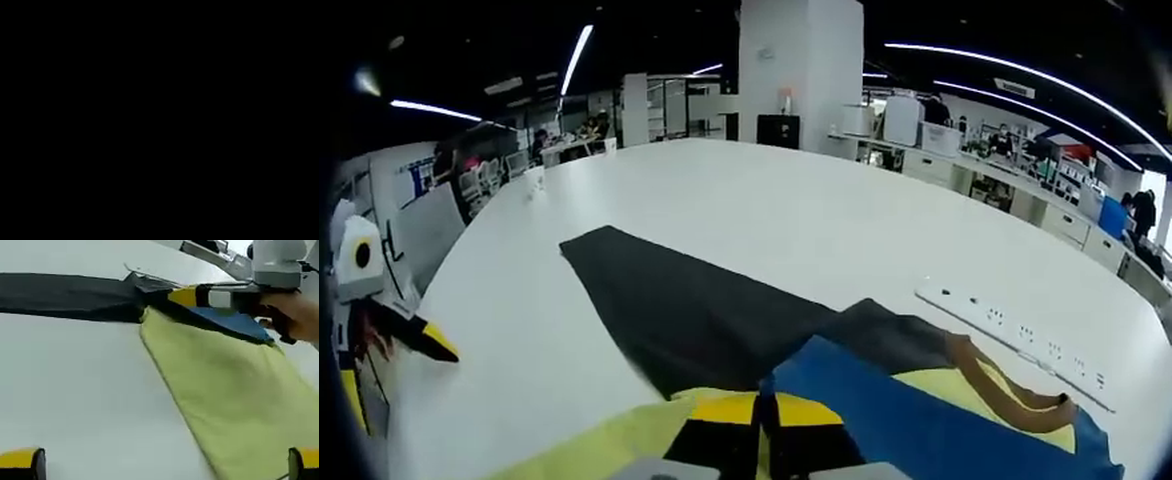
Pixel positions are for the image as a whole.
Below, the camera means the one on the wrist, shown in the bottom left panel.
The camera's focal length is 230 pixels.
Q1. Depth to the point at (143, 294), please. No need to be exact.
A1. Approximately 0.35 m.

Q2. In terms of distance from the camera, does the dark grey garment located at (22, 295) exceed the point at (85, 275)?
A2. No.

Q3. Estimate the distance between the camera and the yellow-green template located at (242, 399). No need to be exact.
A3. Approximately 0.26 m.

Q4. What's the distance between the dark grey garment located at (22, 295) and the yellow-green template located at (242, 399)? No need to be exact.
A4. Approximately 0.29 m.

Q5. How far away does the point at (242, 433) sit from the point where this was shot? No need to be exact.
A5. Approximately 0.21 m.

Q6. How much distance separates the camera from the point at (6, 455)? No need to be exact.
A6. Approximately 0.08 m.

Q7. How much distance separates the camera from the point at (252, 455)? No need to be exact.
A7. Approximately 0.19 m.

